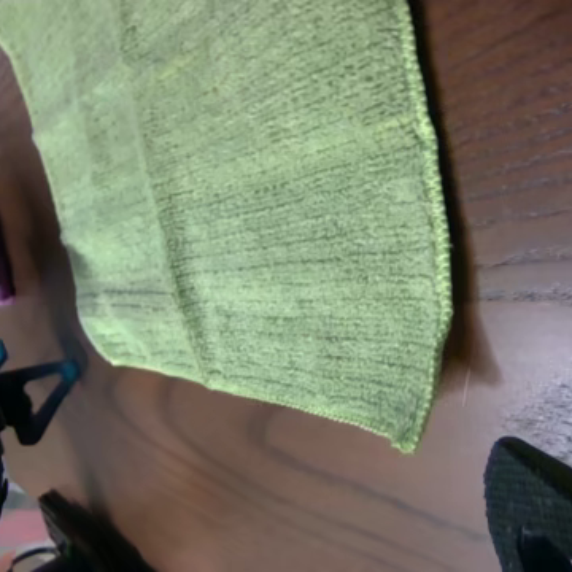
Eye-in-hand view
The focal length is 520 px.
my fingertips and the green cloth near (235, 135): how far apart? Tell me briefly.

The gap from the gripper tips to the green cloth near (235, 135) is around 14.0 centimetres.

